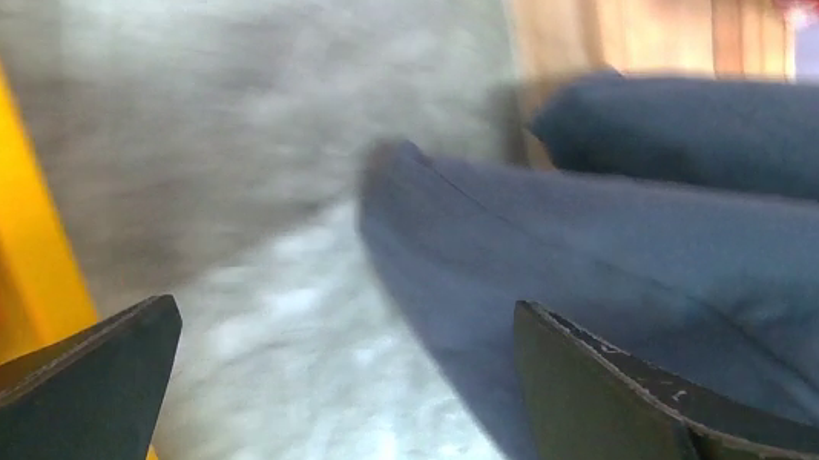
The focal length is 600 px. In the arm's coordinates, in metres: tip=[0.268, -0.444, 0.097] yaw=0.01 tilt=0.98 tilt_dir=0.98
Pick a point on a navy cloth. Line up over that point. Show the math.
Navy cloth: at (726, 289)
Spot straight below the gripper: (198, 265)
Gap right in the picture ≈ 0.084 m
Gap up in the picture ≈ 0.005 m, after correcting for the viewing angle (in raw pixels, the point is below the landing spot)
Picture right, in the arm's axes = (cos(yaw), sin(yaw)) = (cos(0.01), sin(0.01)) = (1.000, 0.010)
Picture up, in the arm's axes = (-sin(yaw), cos(yaw)) = (-0.010, 1.000)
Move = gap right × picture right + gap up × picture up = 0.084 × (1.000, 0.010) + 0.005 × (-0.010, 1.000) = (0.084, 0.006) m
Target = tip + move = (0.268, -0.444) + (0.084, 0.006) = (0.352, -0.438) m
Length of the move = √(0.084² + 0.006²) = 0.084 m
Lined up before the move (within 0.02 m)? 0.084 ≥ 0.02, so no
